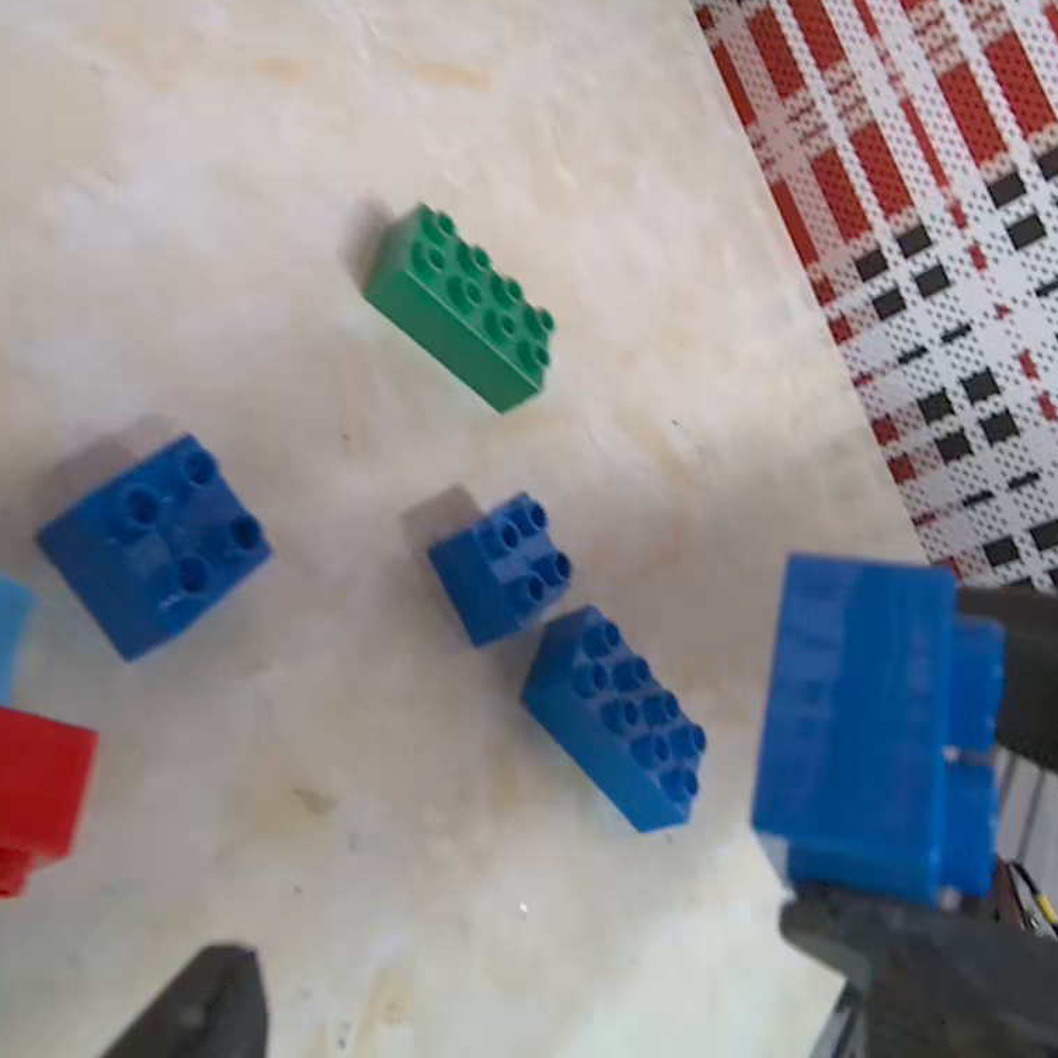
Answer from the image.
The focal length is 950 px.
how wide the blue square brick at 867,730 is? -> 2.8cm
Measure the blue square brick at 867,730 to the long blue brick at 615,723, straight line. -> 18.4cm
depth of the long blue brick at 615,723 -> 28.1cm
